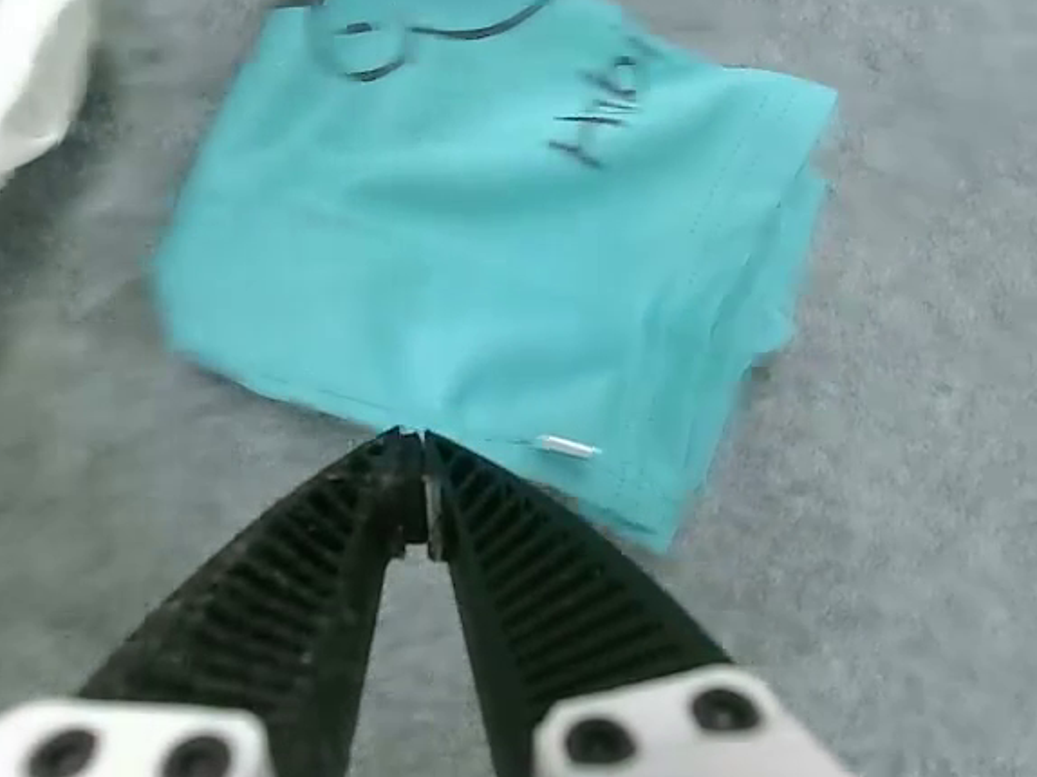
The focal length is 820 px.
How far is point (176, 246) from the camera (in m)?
0.204
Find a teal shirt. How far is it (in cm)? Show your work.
Pixel: (494, 280)
Edge pixels: (232, 85), (772, 355)
Apparent size = sqrt((772 - 232)^2 + (355 - 85)^2) = 604 px
Actual size: about 17.1 cm
Depth = focal length * actual size / apparent size = 820 * 17.1 / 604 = 23.2 cm
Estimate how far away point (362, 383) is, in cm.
20.8
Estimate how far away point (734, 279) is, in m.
0.238
